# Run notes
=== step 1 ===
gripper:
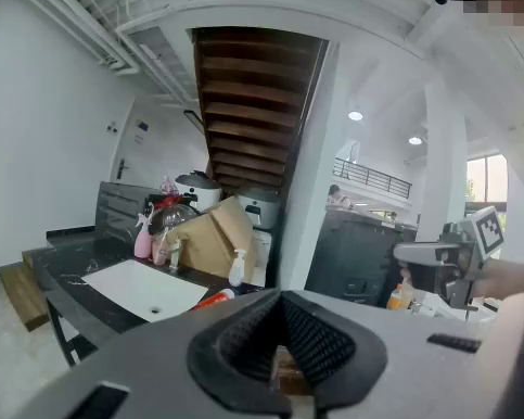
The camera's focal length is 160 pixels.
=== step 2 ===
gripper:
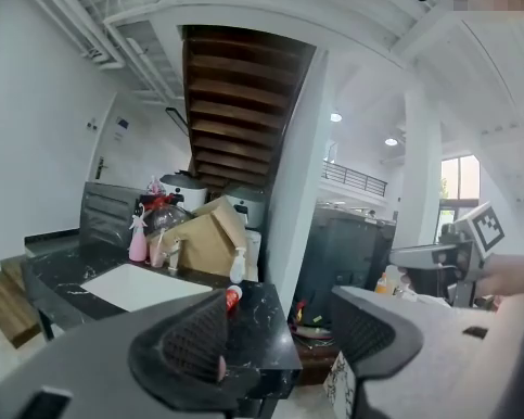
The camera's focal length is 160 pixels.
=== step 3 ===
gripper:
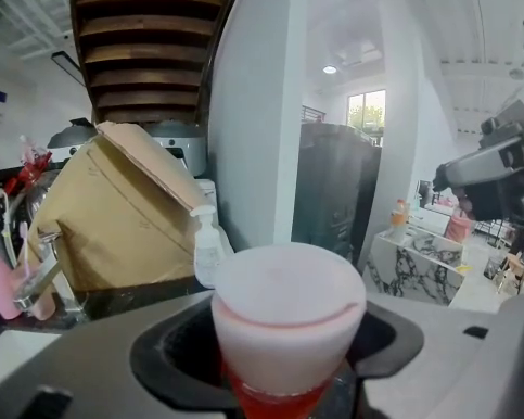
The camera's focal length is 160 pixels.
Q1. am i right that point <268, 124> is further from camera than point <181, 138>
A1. no

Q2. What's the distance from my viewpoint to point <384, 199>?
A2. Point <384, 199> sits about 0.98 m away.

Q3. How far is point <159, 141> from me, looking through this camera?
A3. Around 1.05 m.

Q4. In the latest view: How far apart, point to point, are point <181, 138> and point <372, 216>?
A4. My estimate is 1.56 m.

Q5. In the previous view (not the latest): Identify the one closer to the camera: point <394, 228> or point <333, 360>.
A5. The nearer one is point <333, 360>.

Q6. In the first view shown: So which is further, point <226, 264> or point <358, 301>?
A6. Point <358, 301>, by depth.

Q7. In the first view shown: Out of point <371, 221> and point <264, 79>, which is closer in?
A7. Point <371, 221>.

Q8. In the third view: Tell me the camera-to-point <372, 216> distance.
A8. Roughly 1.08 m.

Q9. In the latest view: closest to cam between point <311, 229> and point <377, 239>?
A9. It looks like point <377, 239> is nearer.

